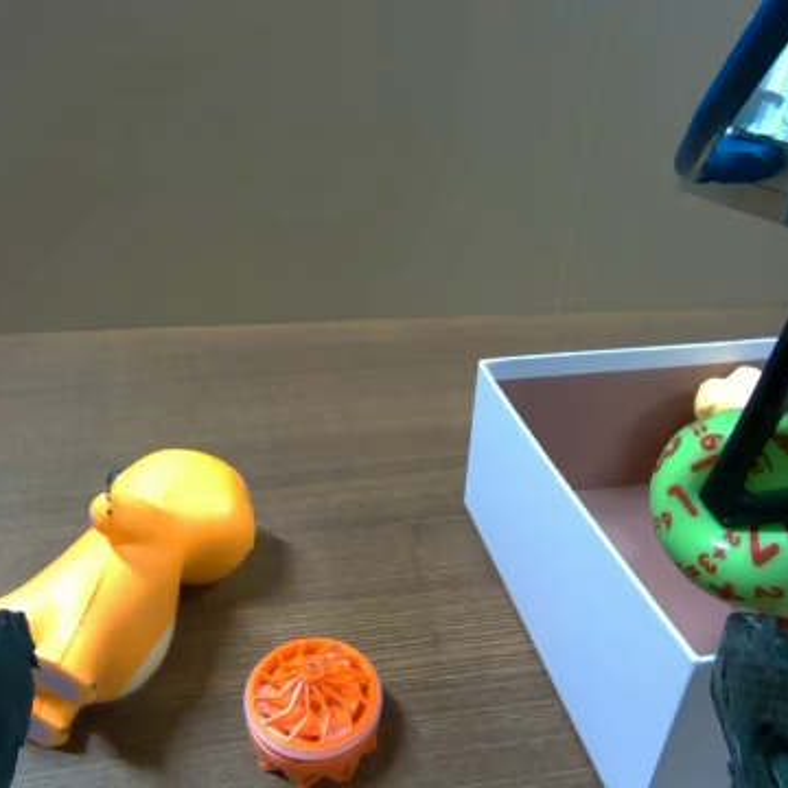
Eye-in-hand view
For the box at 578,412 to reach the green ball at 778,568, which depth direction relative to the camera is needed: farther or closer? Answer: closer
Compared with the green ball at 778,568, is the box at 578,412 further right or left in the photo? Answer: left
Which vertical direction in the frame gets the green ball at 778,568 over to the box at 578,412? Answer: up
